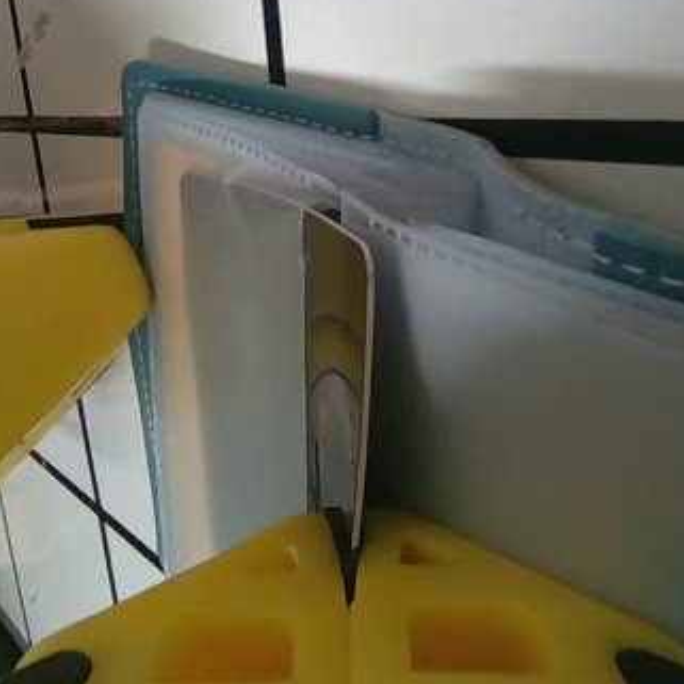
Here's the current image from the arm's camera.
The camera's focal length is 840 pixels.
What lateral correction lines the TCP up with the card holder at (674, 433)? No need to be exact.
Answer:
Right 1 inch.
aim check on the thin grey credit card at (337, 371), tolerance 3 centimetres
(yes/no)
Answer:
Yes.
